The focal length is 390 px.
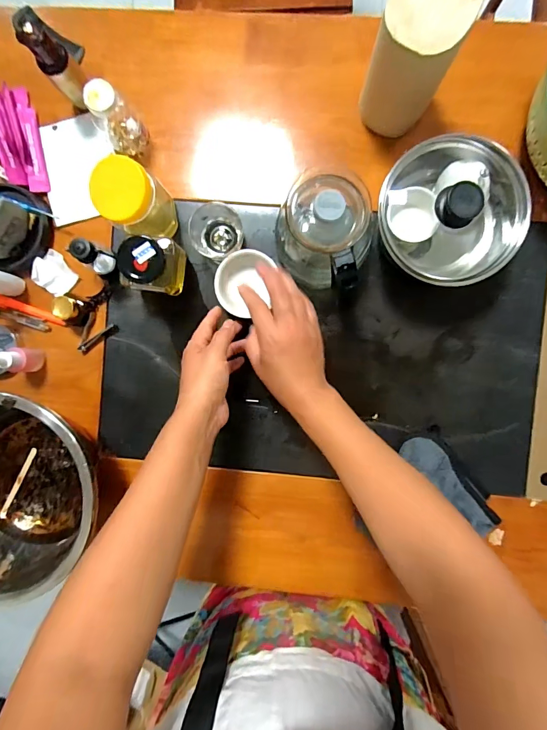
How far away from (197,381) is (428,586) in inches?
10.73

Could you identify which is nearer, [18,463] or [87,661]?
[87,661]

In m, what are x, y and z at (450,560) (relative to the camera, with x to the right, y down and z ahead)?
(0.136, 0.149, 0.297)

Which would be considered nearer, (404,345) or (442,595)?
(442,595)

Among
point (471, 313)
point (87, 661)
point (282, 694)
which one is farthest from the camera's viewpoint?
point (471, 313)

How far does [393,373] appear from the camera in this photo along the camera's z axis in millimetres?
537

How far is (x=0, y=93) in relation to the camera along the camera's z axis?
53.9cm

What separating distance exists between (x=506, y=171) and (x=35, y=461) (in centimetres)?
69.2

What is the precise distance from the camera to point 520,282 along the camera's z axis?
0.509m

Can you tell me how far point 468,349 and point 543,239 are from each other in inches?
6.72

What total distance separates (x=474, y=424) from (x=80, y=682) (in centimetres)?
50.7

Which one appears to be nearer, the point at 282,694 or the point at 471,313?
the point at 282,694

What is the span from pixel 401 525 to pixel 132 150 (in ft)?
1.863

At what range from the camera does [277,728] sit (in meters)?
0.320

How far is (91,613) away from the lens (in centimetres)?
29.3

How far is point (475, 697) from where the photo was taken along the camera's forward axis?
248 millimetres

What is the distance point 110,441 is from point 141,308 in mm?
196

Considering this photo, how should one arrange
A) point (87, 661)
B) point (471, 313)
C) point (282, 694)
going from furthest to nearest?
point (471, 313) → point (282, 694) → point (87, 661)

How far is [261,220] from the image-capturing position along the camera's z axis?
21.33 inches

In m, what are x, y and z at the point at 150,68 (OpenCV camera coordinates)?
(-0.171, -0.411, 0.538)

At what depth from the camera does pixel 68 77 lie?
1.624 ft

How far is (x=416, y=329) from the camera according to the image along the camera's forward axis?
1.736 ft

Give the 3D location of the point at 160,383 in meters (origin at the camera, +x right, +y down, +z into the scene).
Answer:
(-0.163, 0.027, 0.559)
